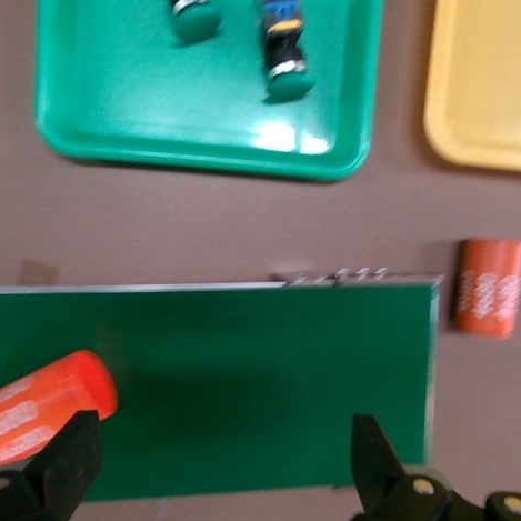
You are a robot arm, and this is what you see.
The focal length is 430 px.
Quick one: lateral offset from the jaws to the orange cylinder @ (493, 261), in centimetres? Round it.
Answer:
right: 21
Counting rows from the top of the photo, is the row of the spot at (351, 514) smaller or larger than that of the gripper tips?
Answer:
larger
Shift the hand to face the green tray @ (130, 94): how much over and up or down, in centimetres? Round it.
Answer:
left: 9, up: 18
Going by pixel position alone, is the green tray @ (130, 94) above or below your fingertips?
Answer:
above
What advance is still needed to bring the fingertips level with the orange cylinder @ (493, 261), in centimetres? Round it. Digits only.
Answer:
20
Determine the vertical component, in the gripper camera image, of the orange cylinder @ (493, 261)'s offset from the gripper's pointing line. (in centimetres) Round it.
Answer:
up: 4
